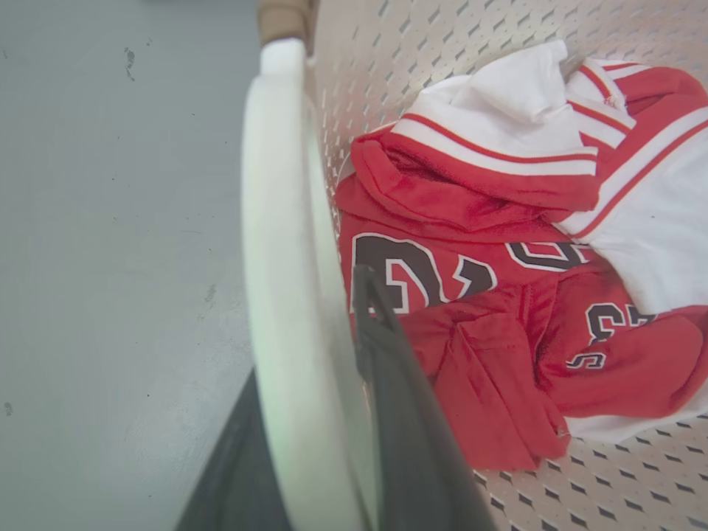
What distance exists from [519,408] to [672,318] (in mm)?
105

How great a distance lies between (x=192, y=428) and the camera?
9.22 inches

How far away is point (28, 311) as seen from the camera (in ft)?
0.76

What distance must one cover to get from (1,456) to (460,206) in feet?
1.10

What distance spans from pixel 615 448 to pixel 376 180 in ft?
0.65

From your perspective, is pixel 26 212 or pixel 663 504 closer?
pixel 663 504

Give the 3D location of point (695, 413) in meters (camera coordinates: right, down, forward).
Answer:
(0.195, 0.085, 0.204)

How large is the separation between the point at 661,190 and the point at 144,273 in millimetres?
316

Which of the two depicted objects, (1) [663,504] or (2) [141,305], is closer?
(1) [663,504]

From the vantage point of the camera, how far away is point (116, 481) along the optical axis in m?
0.23

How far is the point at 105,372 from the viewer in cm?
23.2

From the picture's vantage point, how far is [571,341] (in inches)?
7.79

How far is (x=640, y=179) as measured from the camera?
0.20 m

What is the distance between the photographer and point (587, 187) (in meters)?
0.20

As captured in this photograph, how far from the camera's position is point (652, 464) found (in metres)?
0.19

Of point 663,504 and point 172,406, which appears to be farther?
point 172,406

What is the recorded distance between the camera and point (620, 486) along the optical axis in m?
0.18

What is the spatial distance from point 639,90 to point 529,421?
19.9 cm

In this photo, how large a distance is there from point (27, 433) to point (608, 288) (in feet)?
1.22

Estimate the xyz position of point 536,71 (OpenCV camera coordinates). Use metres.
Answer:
(0.095, -0.101, 0.185)

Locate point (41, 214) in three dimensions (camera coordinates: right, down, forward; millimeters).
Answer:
(-211, -34, 233)
